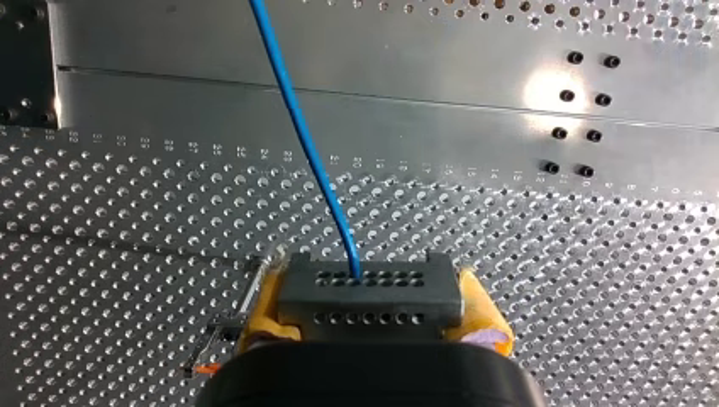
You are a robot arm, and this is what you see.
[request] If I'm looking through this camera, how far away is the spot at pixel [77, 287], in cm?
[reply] 47.3 cm
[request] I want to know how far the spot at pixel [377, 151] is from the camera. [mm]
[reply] 436 mm
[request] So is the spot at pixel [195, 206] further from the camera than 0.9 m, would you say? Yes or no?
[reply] no
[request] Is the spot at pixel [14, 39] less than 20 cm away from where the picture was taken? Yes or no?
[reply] no
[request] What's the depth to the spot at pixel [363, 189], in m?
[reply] 0.446 m
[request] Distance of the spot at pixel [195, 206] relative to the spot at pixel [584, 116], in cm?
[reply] 34.1 cm
